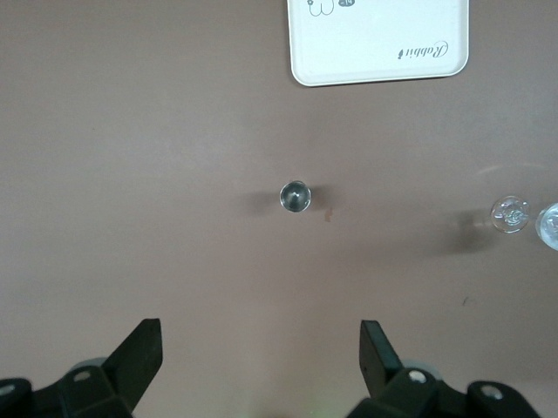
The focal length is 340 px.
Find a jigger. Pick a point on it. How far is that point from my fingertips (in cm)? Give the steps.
Where the fingertips would meet: pixel (260, 340), depth ~ 16.4 cm
Jigger: pixel (296, 196), depth ~ 53.2 cm
Ahead = object depth - fingertip depth = 53.2 - 16.4 = 36.8 cm
Right of the fingertips ~ 3.4 cm
Down from the fingertips ~ -8.8 cm
Straight-line distance = sqrt(ahead**2 + right**2 + down**2) = sqrt(36.8**2 + 3.4**2 + (-8.8)**2) = 38.0 cm
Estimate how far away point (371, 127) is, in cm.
61.3
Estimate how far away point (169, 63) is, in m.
0.613
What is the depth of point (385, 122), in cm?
61.0
